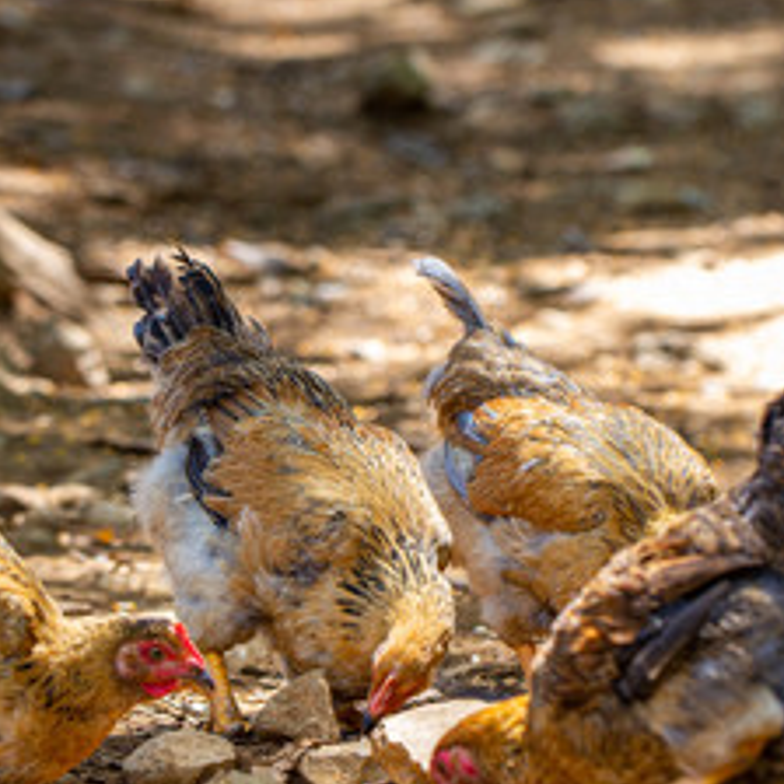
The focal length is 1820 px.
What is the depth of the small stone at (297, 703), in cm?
529.7
